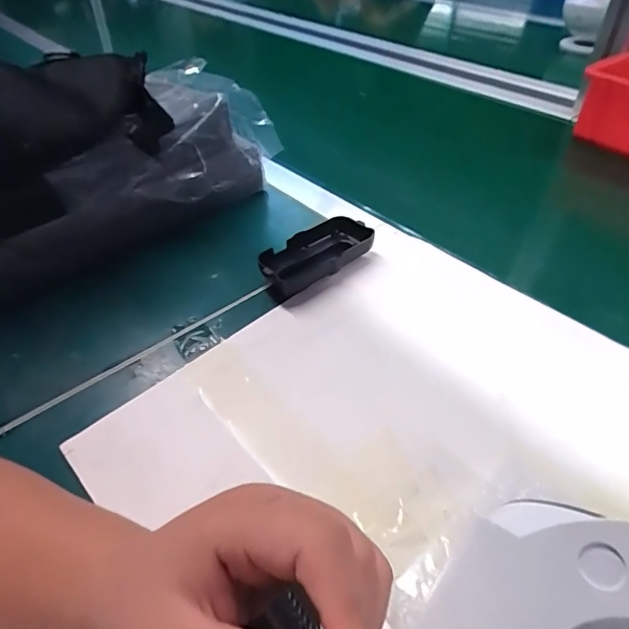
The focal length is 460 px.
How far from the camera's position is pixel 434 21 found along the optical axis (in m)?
1.63

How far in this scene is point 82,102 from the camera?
0.40 meters

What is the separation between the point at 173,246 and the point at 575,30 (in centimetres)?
92.6

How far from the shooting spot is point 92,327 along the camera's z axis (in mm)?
459

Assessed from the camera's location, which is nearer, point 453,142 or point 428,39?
point 453,142

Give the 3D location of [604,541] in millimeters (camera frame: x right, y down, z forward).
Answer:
(77, 61, 124)

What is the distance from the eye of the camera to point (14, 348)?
16.82 inches

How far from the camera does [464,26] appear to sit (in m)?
1.76

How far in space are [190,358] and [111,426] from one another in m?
0.07

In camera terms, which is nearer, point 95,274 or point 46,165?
point 46,165

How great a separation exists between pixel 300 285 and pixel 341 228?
7.9 centimetres

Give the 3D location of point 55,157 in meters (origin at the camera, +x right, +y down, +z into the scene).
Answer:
(-0.207, -0.126, 0.372)

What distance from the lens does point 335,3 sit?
1.55 meters

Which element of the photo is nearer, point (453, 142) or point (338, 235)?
point (338, 235)

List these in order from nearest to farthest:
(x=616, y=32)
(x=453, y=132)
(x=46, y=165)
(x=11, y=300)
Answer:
(x=46, y=165)
(x=11, y=300)
(x=616, y=32)
(x=453, y=132)

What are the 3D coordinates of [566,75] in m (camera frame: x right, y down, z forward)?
(0.532, -0.504, 0.978)

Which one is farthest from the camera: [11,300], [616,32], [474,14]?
[474,14]

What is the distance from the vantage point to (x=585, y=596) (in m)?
0.12

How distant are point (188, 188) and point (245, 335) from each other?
0.17 metres

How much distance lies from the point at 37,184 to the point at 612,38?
0.72 meters

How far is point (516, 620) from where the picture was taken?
12.7cm

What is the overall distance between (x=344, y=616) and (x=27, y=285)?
1.337 feet

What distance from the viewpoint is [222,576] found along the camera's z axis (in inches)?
5.48
